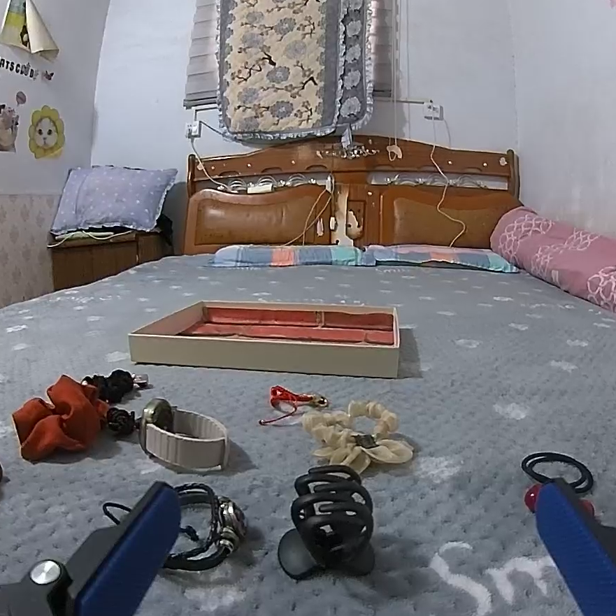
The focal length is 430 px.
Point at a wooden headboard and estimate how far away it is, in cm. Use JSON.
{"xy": [290, 191], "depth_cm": 208.6}
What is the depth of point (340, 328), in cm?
66.9
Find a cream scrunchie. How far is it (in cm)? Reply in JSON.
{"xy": [333, 428], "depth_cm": 29.8}
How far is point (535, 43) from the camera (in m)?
1.635
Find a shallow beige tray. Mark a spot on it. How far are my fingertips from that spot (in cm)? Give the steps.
Where the fingertips would meet: pixel (359, 474), depth ≈ 12.9 cm
Shallow beige tray: pixel (158, 342), depth ≈ 47.5 cm
Forward = object depth − fingertip depth = 47.5 − 12.9 = 34.6 cm
Right of the fingertips ≈ -23.6 cm
Down from the fingertips ≈ -5.1 cm
Total distance = √(forward² + right² + down²) = √(34.6² + (-23.6)² + (-5.1)²) = 42.2 cm
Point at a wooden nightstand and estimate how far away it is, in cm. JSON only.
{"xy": [80, 261], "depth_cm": 187.8}
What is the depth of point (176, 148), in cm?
211.9
